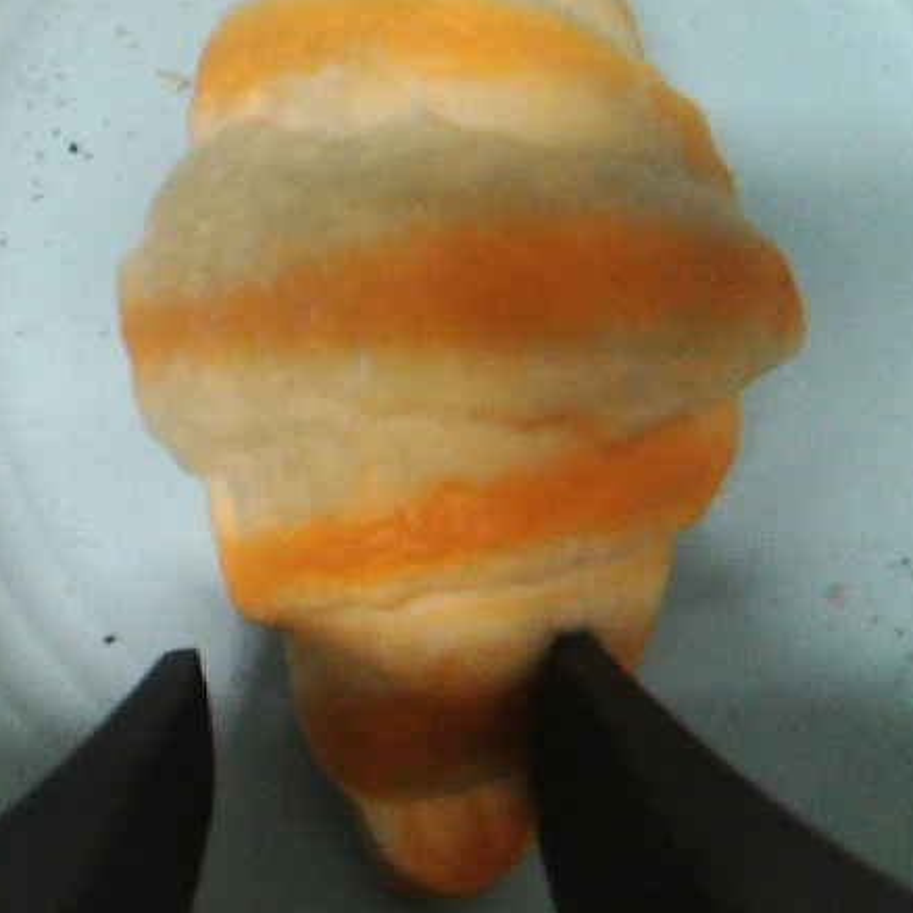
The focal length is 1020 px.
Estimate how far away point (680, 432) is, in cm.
11.5
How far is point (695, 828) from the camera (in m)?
0.076
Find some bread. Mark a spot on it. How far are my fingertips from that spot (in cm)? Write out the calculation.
Where the fingertips would meet: at (391, 720), depth ≈ 11.7 cm
Bread: at (457, 299), depth ≈ 10.4 cm
Ahead = object depth − fingertip depth = 10.4 − 11.7 = -1.3 cm
Right of the fingertips ≈ 0.7 cm
Down from the fingertips ≈ -4.7 cm
Straight-line distance = √(ahead² + right² + down²) = √((-1.3)² + 0.7² + (-4.7)²) = 4.9 cm
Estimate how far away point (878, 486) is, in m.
0.154
